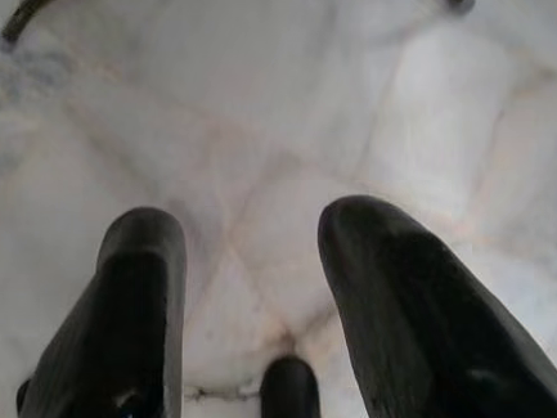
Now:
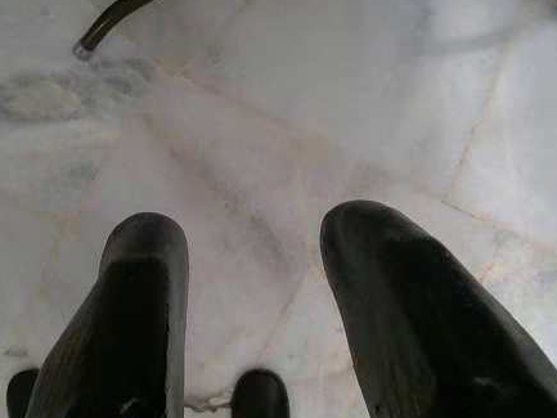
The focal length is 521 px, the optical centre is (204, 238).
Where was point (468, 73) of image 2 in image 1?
[371, 65]
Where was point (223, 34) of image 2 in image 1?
[143, 28]
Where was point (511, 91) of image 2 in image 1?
[410, 82]
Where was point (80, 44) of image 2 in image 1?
[2, 34]
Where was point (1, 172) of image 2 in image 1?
out of view
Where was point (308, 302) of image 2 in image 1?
[225, 283]
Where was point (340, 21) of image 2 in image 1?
[253, 16]
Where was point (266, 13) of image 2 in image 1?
[184, 8]
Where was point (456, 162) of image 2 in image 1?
[361, 148]
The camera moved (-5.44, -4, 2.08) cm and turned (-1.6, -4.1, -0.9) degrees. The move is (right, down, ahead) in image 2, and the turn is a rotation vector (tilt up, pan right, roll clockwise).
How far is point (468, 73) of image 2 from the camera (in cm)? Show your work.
Same point in image 1: (371, 65)
Lens distortion: small
Corrected for the turn = (371, 65) rotated by (1.6, 4.1, 0.9) degrees = (418, 47)
Disparity in x = 418 - 468 = -50 px
Pixels from centre = 418 - 204 = 214 px
Depth = (focal length · move right - pixels from centre · move ahead) / disparity = (521 · (-5.44) - 214 · 2.08) / (-50) = (-2834.24 - 445.12) / (-50) = -3279.36 / (-50) = 65.6 cm
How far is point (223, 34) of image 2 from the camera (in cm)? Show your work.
Same point in image 1: (143, 28)
Lens distortion: small
Corrected for the turn = (143, 28) rotated by (1.6, 4.1, 0.9) degrees = (183, 11)
Disparity in x = 183 - 223 = -40 px
Pixels from centre = 183 - 204 = -21 px
Depth = (focal length · move right - pixels from centre · move ahead) / disparity = (521 · (-5.44) - (-21) · 2.08) / (-40) = (-2834.24 - (-43.68)) / (-40) = -2790.56 / (-40) = 69.8 cm
